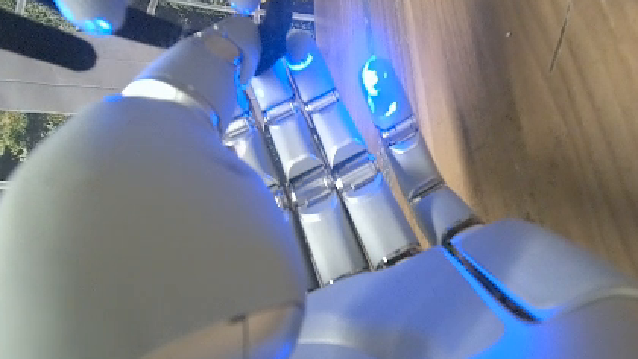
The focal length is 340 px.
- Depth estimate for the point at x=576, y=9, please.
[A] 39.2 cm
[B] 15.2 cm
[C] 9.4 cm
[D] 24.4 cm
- [B] 15.2 cm
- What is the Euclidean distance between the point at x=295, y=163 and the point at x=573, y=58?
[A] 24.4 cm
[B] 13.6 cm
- [B] 13.6 cm
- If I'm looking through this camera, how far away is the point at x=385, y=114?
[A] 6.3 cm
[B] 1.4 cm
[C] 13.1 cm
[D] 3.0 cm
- [C] 13.1 cm
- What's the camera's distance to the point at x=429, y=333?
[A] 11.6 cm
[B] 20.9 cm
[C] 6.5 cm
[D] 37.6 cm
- [C] 6.5 cm
